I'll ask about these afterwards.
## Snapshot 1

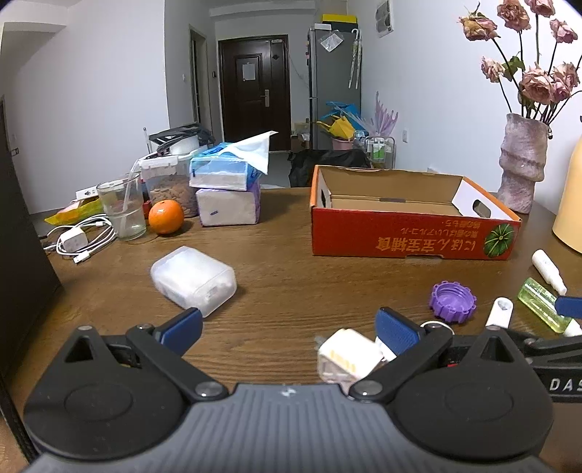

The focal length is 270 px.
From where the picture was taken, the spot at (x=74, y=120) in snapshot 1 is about 81.0 inches away.
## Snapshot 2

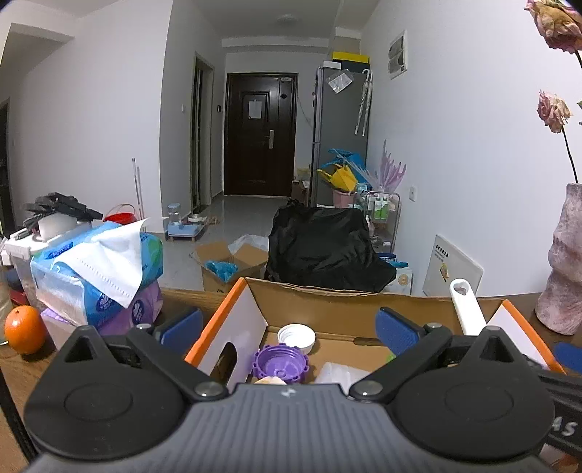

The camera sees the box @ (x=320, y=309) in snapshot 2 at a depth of 11.7 inches.
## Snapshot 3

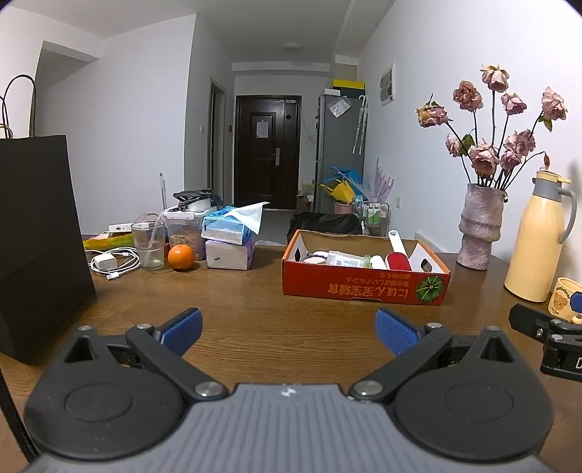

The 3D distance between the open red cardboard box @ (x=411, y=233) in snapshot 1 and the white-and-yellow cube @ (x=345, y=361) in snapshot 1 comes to 8.6 inches.
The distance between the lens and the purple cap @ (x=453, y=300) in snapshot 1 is 9.8 inches.
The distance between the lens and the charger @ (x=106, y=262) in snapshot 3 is 21.5 inches.
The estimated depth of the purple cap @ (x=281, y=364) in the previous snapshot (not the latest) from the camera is 9.6 inches.
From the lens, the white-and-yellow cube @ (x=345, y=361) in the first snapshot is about 7.0 inches away.
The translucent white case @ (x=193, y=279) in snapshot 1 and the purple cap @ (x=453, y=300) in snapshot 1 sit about 11.0 inches from each other.
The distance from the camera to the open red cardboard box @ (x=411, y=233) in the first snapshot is 13.1 inches.
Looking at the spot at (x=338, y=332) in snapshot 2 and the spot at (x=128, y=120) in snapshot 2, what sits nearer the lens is the spot at (x=338, y=332) in snapshot 2.
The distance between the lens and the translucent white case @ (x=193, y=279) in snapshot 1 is 10.8 inches.
